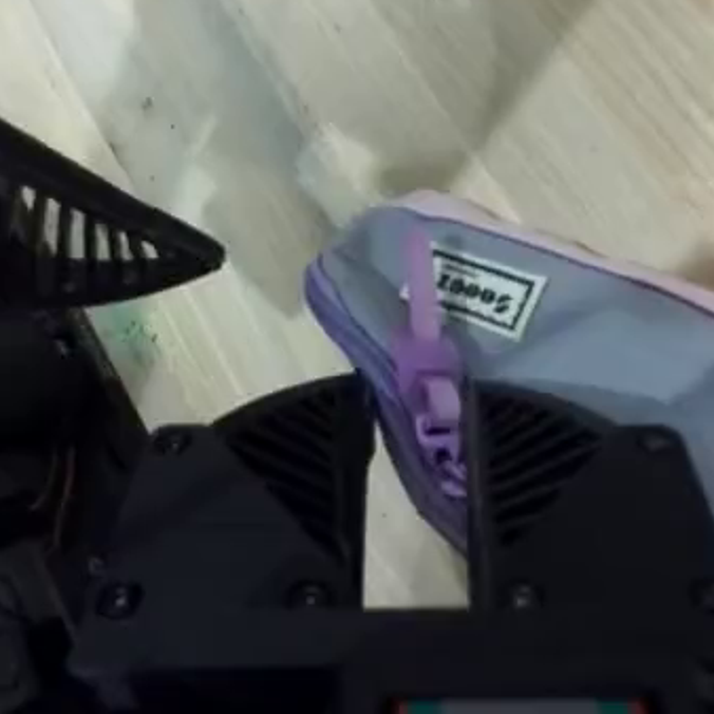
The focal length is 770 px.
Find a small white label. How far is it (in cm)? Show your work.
Pixel: (491, 292)
Edge pixels: (472, 322), (491, 261)
Apparent span = sqrt((491 - 472)**2 + (322 - 261)**2) = 64 px
True span ~ 1.9 cm
Depth = focal length * true span / apparent span = 770 * 1.9 / 64 = 22.9 cm
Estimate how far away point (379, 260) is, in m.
0.236
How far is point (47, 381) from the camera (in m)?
0.335
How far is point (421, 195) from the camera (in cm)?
26.7
